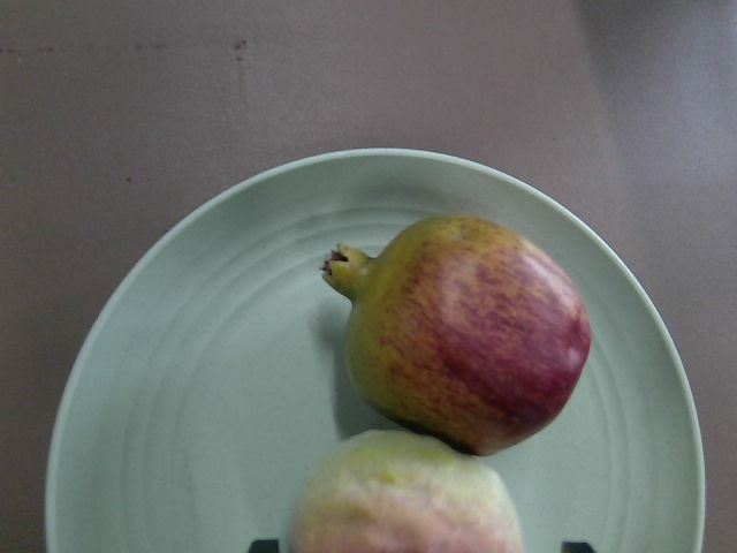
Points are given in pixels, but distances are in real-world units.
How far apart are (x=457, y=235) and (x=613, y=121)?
148 millimetres

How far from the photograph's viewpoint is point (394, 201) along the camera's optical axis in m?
0.214

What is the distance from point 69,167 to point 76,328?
0.210 ft

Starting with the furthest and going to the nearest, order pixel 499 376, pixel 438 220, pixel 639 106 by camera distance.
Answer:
pixel 639 106
pixel 438 220
pixel 499 376

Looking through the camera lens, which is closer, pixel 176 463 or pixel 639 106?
pixel 176 463

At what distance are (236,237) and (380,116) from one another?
0.088m

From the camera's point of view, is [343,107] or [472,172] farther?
[343,107]

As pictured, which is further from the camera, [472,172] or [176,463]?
[472,172]

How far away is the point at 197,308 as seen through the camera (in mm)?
194

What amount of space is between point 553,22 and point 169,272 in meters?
0.218

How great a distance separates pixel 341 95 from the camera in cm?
23.6

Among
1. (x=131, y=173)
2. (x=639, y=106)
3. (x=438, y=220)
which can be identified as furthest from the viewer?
(x=639, y=106)

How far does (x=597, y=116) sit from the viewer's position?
0.845ft

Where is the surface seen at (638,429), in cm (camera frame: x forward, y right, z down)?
(21.2, 10.7, 6.2)

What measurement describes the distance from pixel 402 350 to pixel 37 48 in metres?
0.196

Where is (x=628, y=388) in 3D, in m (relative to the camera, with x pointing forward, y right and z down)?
(0.215, 0.104, 0.046)

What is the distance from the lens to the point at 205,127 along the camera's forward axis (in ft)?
0.729

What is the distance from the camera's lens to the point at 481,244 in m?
0.157

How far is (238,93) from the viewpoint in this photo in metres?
0.228

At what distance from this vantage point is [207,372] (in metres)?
0.195

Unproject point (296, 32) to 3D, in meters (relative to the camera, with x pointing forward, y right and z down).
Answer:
(0.238, -0.033, -0.108)

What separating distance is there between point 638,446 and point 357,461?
4.92 inches

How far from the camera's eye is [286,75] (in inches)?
9.18
